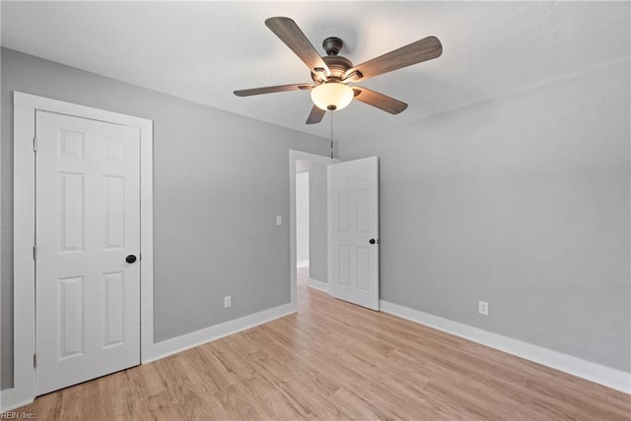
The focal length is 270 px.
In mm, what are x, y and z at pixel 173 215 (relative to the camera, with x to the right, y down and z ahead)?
(-1322, 46, 2496)

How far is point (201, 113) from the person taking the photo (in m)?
2.69

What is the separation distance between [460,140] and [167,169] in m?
2.92

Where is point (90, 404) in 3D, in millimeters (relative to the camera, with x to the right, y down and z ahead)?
(-1515, 1306, 1809)

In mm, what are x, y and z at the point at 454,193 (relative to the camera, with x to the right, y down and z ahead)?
(1482, -179, 2877)

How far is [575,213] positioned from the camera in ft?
7.11

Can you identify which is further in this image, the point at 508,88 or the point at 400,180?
the point at 400,180

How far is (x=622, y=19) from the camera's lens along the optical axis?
154 cm

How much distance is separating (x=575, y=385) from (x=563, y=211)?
4.33 feet

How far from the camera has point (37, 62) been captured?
74.2 inches

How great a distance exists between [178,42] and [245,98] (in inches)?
33.9

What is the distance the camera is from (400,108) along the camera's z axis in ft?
6.25

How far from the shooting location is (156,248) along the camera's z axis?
239cm

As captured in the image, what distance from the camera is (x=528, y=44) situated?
5.81 feet

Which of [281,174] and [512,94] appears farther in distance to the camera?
[281,174]

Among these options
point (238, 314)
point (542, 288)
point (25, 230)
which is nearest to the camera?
point (25, 230)

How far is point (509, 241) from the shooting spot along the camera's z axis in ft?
8.21

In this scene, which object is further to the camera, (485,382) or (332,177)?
(332,177)

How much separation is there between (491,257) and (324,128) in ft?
7.79

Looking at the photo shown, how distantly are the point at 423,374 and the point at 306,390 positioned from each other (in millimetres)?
951

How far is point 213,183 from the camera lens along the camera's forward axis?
2.75 meters

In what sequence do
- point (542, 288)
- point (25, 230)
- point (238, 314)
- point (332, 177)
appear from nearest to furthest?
point (25, 230), point (542, 288), point (238, 314), point (332, 177)

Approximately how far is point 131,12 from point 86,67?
0.90 meters
